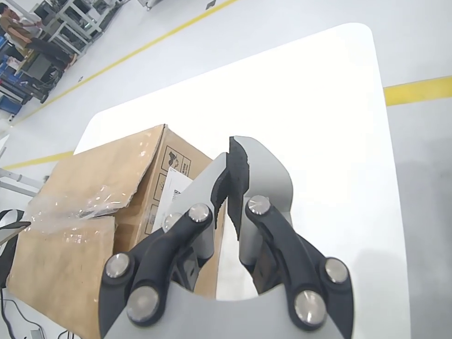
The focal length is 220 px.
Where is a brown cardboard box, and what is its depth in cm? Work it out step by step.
Pixel: (60, 258)
Endpoints: (40, 312), (154, 127)
Size in the image = sqrt((154 - 40)**2 + (312 - 127)**2) = 217 px
True size ~ 27.2 cm
Distance from the camera = focal length * true size / size in the image = 220 * 27.2 / 217 = 27.6 cm
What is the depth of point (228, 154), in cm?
12.2
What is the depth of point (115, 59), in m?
3.03
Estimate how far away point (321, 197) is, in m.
0.30
